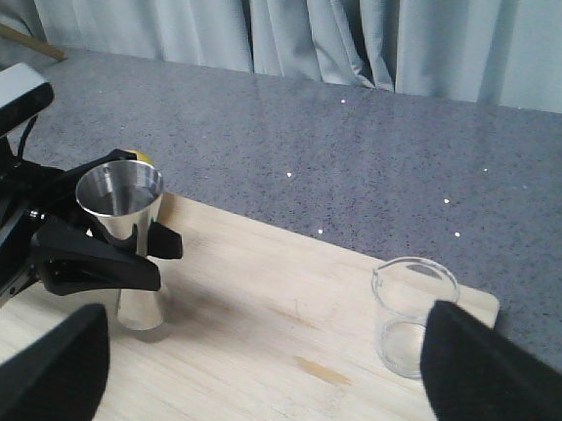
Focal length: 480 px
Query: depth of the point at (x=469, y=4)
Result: 57.3 centimetres
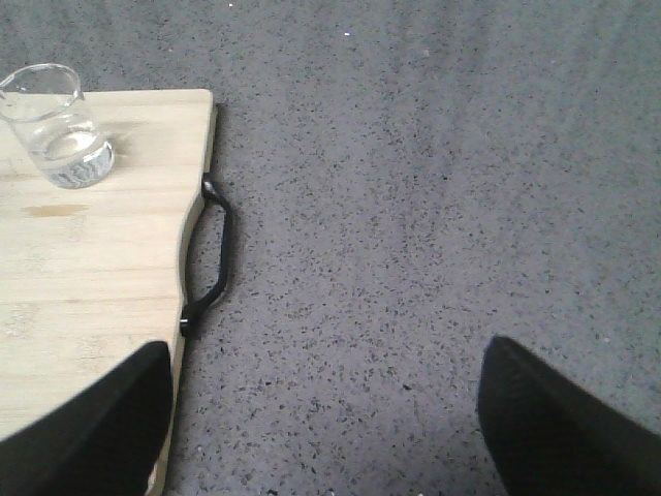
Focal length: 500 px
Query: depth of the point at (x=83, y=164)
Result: 31.4 centimetres
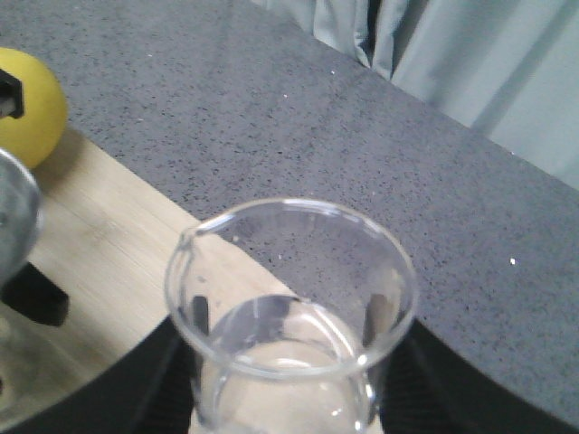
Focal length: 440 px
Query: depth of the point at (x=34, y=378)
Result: 20.1 centimetres
